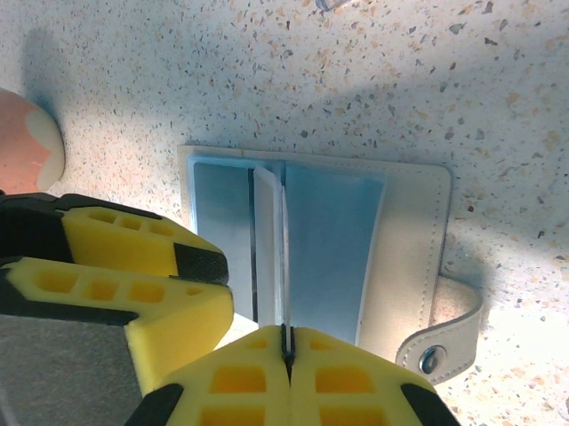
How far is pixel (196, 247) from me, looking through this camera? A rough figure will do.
5 inches
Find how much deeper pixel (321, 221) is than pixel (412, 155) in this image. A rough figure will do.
1 inch
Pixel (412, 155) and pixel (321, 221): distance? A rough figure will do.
2 inches
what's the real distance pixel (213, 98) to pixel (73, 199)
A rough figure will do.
4 inches
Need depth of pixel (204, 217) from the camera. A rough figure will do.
9 inches
